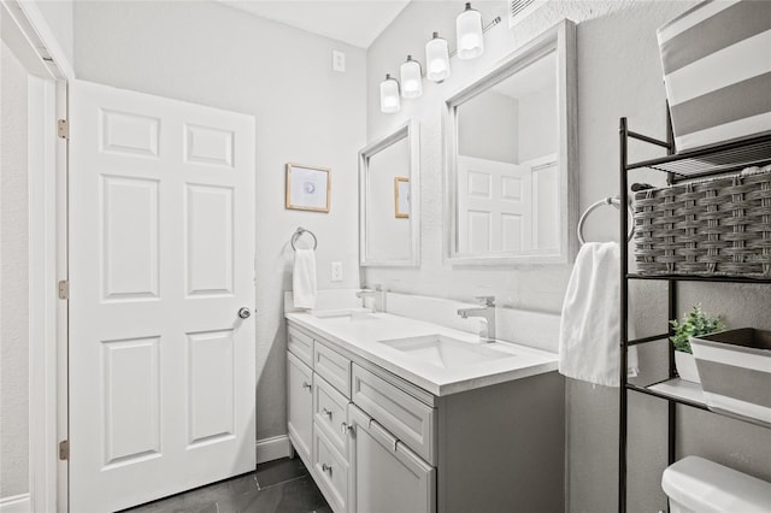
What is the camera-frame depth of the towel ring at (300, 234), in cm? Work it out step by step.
Edges: (290, 240), (317, 240)
Actual span across the view ~ 16.5 cm
Span in pixels = 317 - 290 = 27 px
Focal length ~ 390 px
Depth = focal length * actual span / span in pixels = 390 * 16.5 / 27 = 238.3 cm
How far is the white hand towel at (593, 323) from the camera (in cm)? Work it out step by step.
Edges: (589, 241), (589, 382)
Actual span across the view ~ 37.2 cm
Span in pixels = 382 - 241 = 141 px
Depth = focal length * actual span / span in pixels = 390 * 37.2 / 141 = 102.9 cm
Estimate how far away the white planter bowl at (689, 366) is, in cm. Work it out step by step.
Edges: (675, 350), (699, 383)
Actual span across the view ~ 9.6 cm
Span in pixels = sqrt((699 - 675)**2 + (383 - 350)**2) = 41 px
Depth = focal length * actual span / span in pixels = 390 * 9.6 / 41 = 91.3 cm
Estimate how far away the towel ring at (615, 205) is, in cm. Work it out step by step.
Edges: (576, 225), (634, 225)
Actual span across the view ~ 16.0 cm
Span in pixels = 634 - 576 = 58 px
Depth = focal length * actual span / span in pixels = 390 * 16.0 / 58 = 107.6 cm
